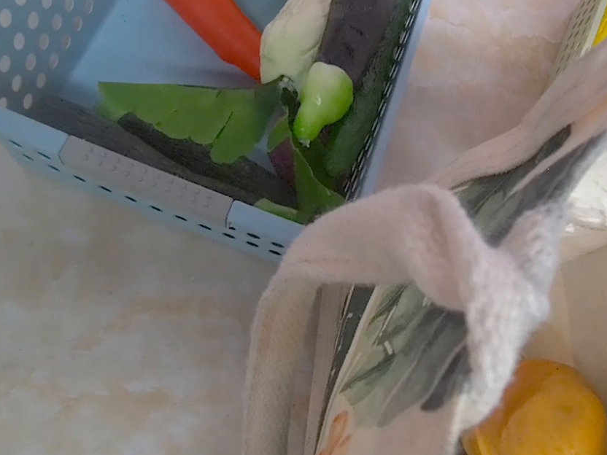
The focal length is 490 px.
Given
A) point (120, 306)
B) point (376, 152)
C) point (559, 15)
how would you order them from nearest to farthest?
point (376, 152)
point (120, 306)
point (559, 15)

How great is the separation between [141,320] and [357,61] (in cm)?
19.0

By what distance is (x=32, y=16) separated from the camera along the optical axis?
298 mm

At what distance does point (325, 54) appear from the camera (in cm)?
27.6

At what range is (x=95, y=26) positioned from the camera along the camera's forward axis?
0.36 metres

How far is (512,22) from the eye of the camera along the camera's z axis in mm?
448

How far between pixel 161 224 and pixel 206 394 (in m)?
0.10

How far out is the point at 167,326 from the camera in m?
0.31

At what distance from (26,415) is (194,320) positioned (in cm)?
9.5

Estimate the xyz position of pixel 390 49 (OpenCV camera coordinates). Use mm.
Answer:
(59, -108, 320)

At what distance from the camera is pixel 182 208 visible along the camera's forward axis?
0.828 feet

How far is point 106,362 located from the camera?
0.968 ft

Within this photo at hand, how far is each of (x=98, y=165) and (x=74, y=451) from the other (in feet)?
0.48

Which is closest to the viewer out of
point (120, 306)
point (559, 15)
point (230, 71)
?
point (120, 306)

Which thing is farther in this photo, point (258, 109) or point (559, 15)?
point (559, 15)

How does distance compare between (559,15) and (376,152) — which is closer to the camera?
(376,152)

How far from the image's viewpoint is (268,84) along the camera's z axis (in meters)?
0.30

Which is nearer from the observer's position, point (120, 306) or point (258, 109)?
point (258, 109)

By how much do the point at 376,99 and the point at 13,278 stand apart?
9.03 inches

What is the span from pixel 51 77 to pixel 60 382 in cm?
17.1

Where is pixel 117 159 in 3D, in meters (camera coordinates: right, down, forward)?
(-0.085, -0.029, 0.249)

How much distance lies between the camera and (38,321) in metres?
0.30

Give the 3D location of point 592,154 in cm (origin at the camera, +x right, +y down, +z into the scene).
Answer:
(4.6, -1.1, 7.2)
